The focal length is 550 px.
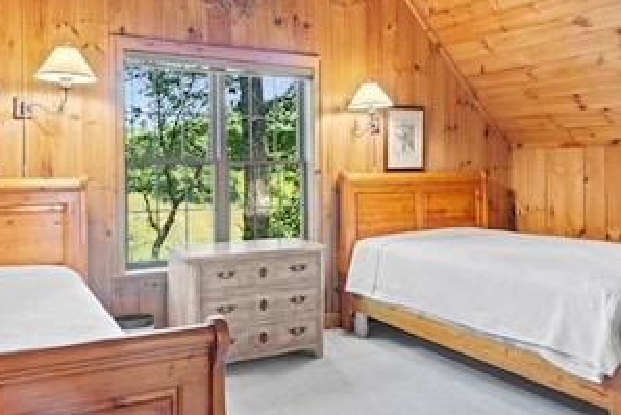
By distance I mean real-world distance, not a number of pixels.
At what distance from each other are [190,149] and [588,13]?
2.75 metres

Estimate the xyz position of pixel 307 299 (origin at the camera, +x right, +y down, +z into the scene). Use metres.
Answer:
(-0.04, 0.57, 3.54)

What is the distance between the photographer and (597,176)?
466cm

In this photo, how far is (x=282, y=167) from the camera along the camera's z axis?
4136 mm

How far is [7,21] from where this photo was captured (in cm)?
295

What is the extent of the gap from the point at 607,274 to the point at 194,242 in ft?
7.90

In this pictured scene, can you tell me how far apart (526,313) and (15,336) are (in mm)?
2329

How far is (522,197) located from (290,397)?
126 inches

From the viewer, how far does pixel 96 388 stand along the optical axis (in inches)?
46.6

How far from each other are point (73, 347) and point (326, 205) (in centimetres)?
313

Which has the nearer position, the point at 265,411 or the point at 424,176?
the point at 265,411

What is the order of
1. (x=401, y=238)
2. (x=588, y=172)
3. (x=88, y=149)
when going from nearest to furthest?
(x=88, y=149)
(x=401, y=238)
(x=588, y=172)

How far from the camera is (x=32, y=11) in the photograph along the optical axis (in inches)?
119

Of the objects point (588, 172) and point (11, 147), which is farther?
point (588, 172)

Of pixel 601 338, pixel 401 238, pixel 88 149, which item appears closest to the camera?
pixel 601 338

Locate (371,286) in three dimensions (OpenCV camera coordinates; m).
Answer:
(0.40, 0.53, 3.88)

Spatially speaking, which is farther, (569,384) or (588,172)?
(588,172)

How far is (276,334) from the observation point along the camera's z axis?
11.3 feet

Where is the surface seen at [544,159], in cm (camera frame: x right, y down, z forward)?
(201, -44, 502)

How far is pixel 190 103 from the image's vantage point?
3739 millimetres

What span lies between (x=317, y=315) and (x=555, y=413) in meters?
1.37

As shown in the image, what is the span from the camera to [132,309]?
3453mm

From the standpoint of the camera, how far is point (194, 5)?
3.56 meters
